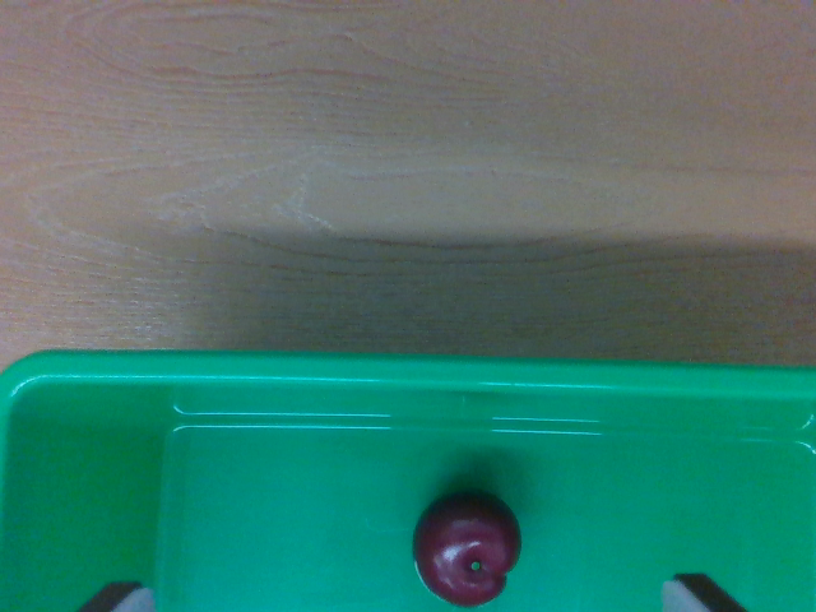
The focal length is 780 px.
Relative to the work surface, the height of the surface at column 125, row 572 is 3.7 cm.
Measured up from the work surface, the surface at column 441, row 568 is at 5.1 cm.
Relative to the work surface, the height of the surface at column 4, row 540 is 12.8 cm.
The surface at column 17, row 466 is 12.4 cm above the work surface.
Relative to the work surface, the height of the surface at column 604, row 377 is 12.7 cm.
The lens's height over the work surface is 42.0 cm.
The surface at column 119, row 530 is 4.6 cm above the work surface.
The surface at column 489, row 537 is 5.2 cm above the work surface.
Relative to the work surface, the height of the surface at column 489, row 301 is 0.0 cm.
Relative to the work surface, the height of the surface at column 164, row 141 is 0.0 cm.
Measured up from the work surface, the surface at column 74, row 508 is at 8.4 cm.
